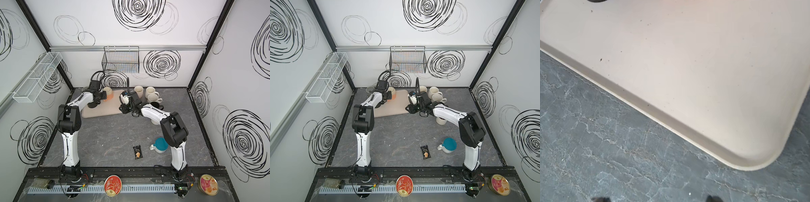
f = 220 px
closer to camera: pixel (649,60) or pixel (761,86)?
pixel (761,86)

Let me know the depth of pixel (727,32). Report lengths in m. Digits only.
0.246

Tell me how far into the scene pixel (619,123) sits, measured from the camera. Report lengths in m. Digits only.
0.254

